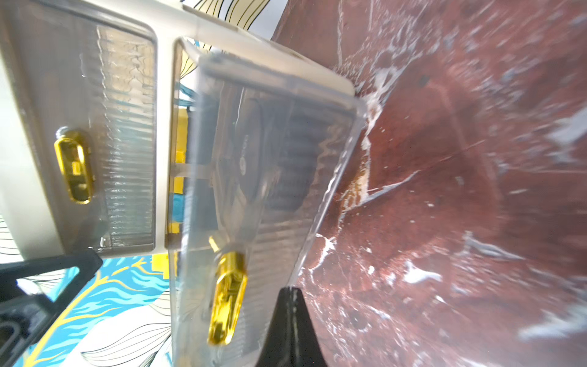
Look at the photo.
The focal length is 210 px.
how much deeper in the frame is the spot at pixel (139, 299) than the spot at pixel (514, 87)
Give it in m.

Just about 0.509 meters.

What's the depth of the spot at pixel (65, 301) in this frame? Give it in m.

It's roughly 0.164 meters from the lens.

What distance separates the spot at pixel (510, 64) from the camera? Give it in m.

Roughly 0.109 meters from the viewpoint.

Distance of the spot at pixel (56, 116) from the lens? Give it in m.

I'd say 0.127 meters.

Please tell me the depth of the spot at pixel (95, 20) as seen from the camera. Give it in m.

Somewhere near 0.108 meters.

Quick sanity check: the spot at pixel (470, 305) more than 0.2 meters out from the camera?

no

